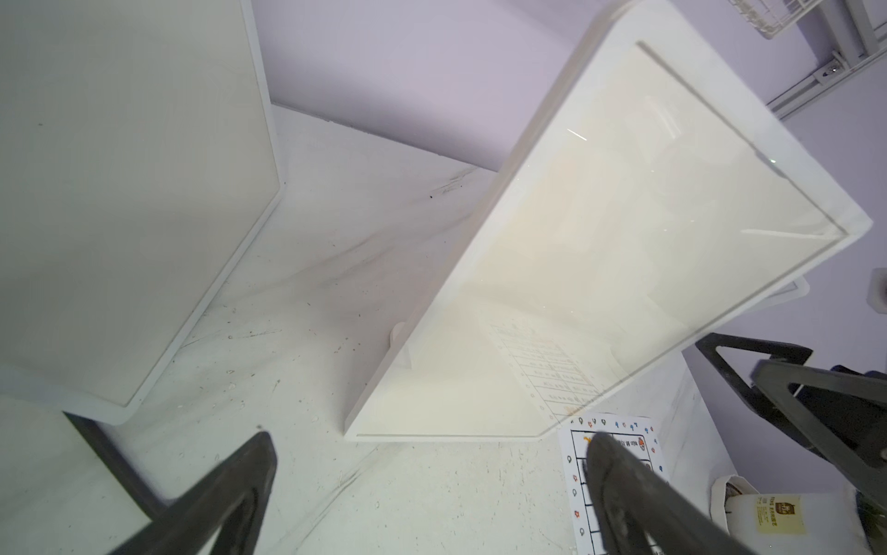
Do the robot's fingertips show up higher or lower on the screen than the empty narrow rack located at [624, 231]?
lower
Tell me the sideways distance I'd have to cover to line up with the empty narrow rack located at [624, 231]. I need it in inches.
3.7in right
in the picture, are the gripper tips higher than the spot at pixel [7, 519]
yes
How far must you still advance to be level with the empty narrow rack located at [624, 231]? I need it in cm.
8.4cm
